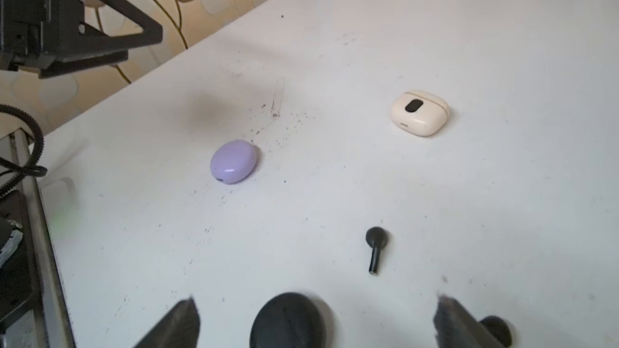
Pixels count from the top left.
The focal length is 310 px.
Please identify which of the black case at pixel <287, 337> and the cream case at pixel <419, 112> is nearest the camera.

black case

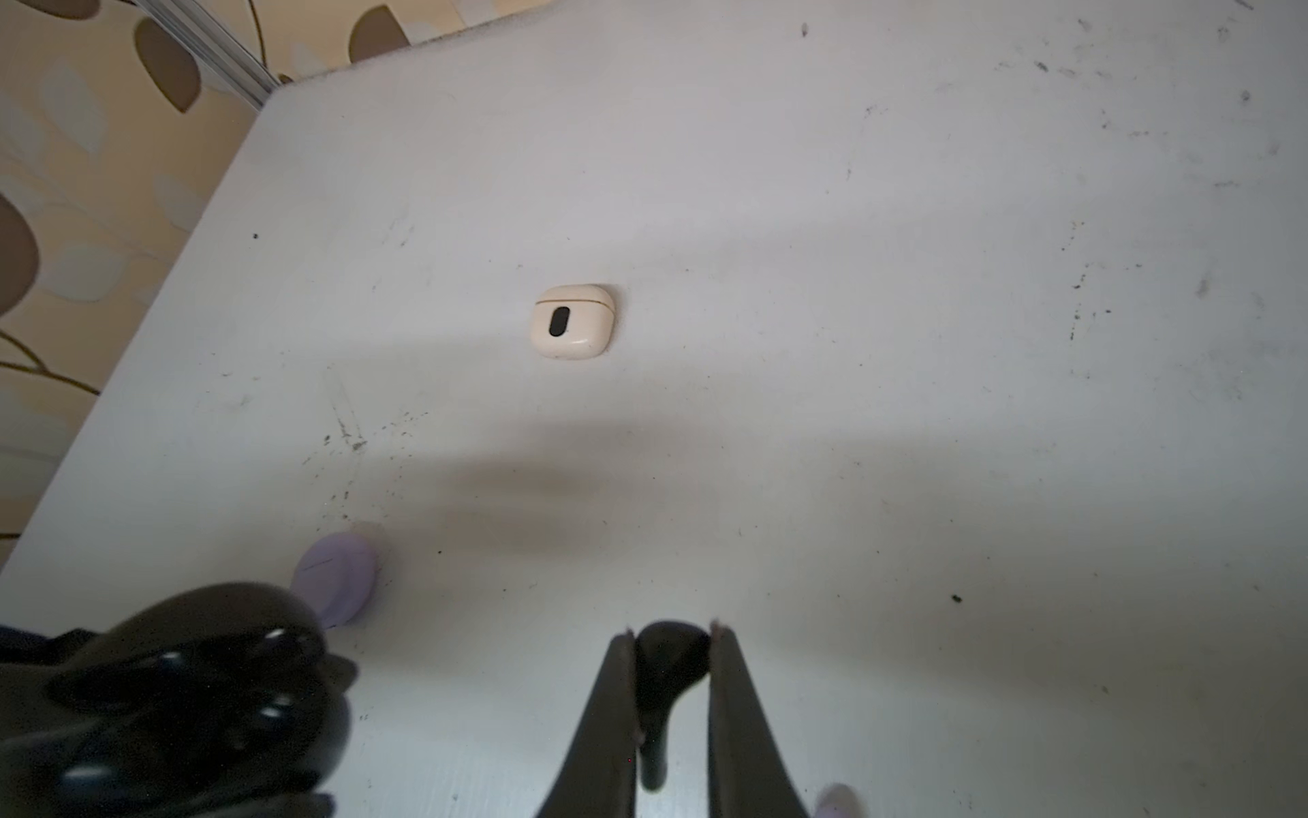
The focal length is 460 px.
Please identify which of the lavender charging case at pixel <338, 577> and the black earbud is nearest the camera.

black earbud

